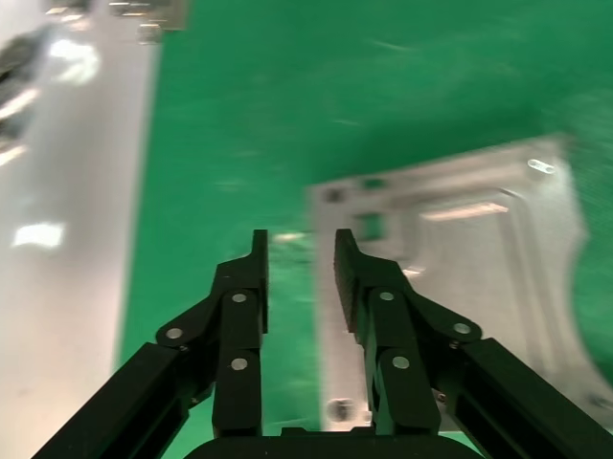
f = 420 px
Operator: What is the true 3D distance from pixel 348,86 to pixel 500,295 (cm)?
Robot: 13.9 cm
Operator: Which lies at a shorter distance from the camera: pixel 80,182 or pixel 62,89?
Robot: pixel 80,182
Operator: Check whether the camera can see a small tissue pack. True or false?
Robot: false
